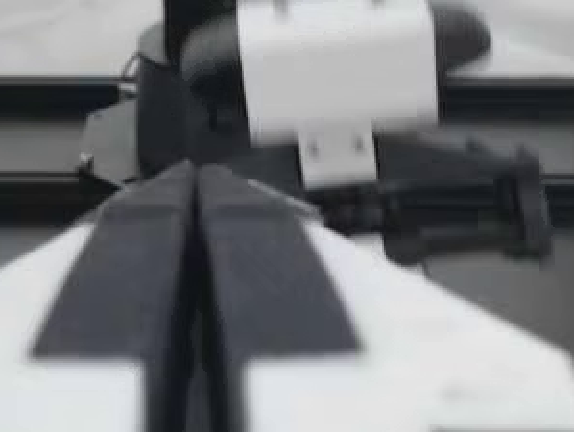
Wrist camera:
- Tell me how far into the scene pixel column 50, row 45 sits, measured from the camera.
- 1042 millimeters
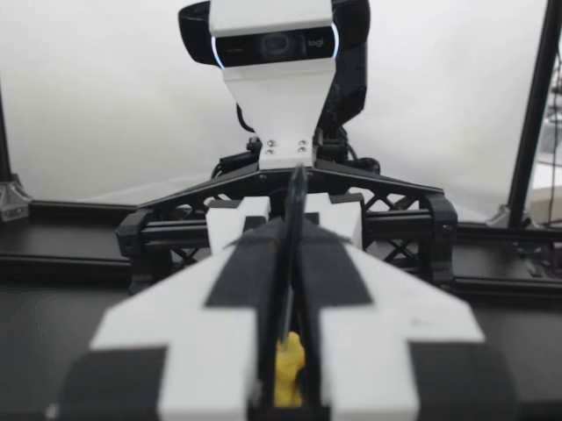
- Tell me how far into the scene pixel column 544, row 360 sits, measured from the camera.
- 544 millimeters
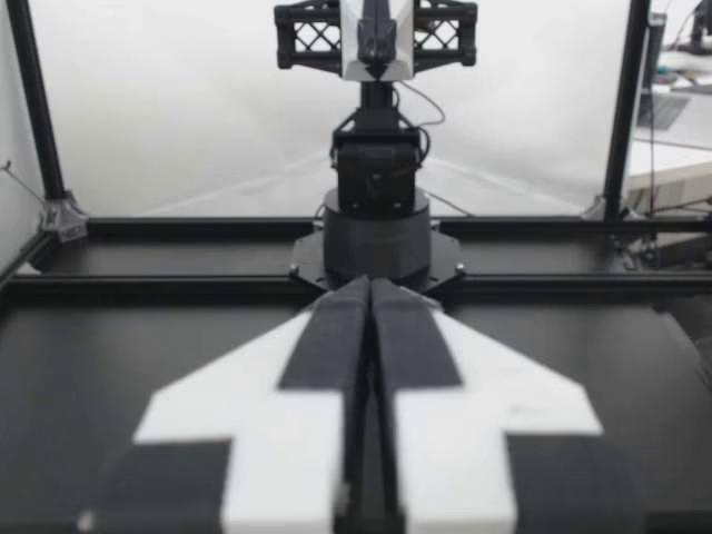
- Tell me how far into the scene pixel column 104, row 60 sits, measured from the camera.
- 925 millimeters
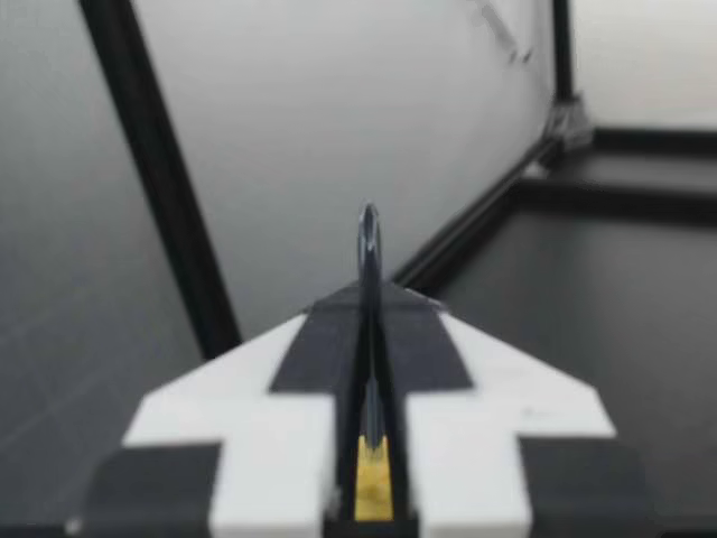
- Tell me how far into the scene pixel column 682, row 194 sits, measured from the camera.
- 664 millimeters
